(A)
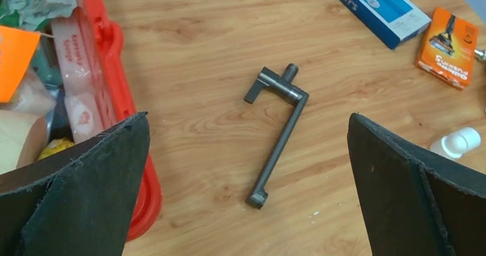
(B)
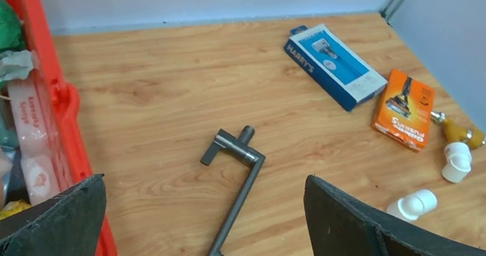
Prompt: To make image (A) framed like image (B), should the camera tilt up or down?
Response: up

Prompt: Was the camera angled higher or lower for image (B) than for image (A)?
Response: higher

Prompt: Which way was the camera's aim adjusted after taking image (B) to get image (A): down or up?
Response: down

